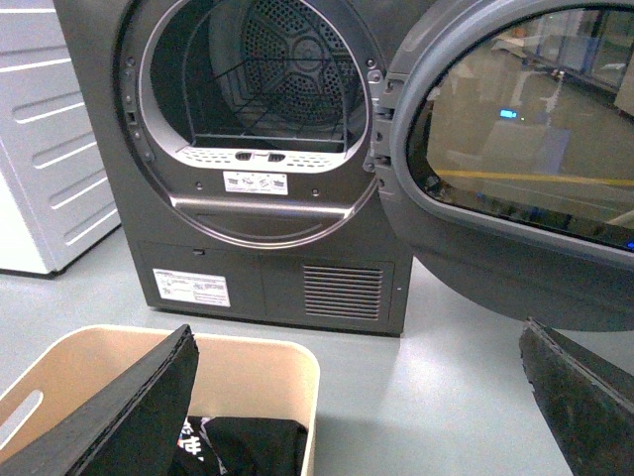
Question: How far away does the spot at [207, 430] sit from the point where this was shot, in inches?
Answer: About 22.9 inches

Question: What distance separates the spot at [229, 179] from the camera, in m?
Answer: About 0.724 meters

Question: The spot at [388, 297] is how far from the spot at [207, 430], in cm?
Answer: About 39.6 centimeters

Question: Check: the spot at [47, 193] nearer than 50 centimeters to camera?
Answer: No

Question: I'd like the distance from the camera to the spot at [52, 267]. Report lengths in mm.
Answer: About 1064 millimeters

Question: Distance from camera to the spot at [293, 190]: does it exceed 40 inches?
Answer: No

